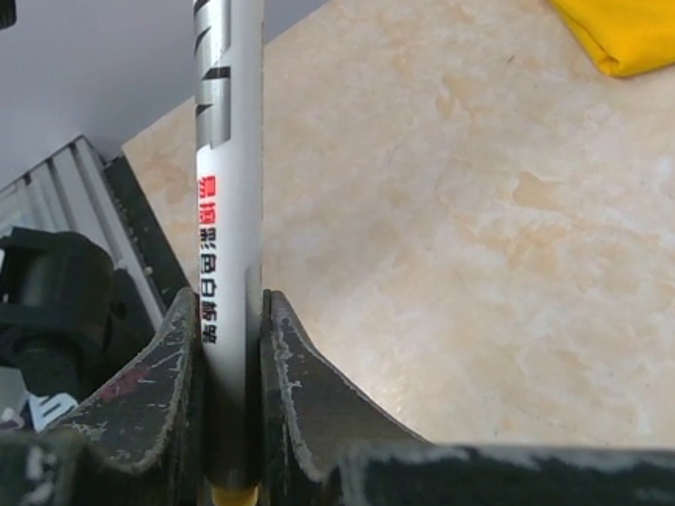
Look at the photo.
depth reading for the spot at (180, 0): 65.1 centimetres.
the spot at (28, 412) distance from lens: 51.4 centimetres.
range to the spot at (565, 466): 3.5 centimetres.
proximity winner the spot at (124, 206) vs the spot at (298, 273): The spot at (298, 273).
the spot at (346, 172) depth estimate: 54.1 centimetres.
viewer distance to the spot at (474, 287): 45.2 centimetres.
